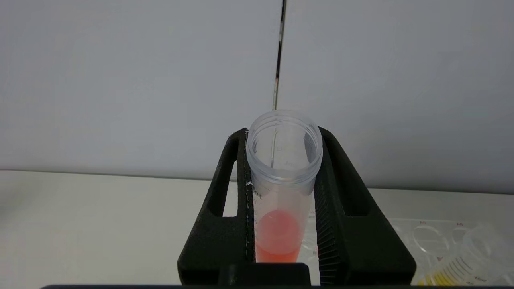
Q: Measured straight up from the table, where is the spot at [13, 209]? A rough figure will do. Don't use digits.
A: zero inches
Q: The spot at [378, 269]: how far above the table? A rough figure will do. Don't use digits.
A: nine inches
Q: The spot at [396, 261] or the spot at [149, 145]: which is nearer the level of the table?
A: the spot at [149, 145]
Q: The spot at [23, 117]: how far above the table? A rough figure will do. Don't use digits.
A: four inches
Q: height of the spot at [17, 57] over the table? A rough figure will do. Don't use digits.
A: seven inches
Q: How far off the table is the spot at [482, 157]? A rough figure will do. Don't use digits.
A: two inches
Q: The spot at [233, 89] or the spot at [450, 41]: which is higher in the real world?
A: the spot at [450, 41]
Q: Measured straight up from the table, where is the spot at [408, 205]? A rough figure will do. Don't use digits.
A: zero inches
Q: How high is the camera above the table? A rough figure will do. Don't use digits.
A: eleven inches
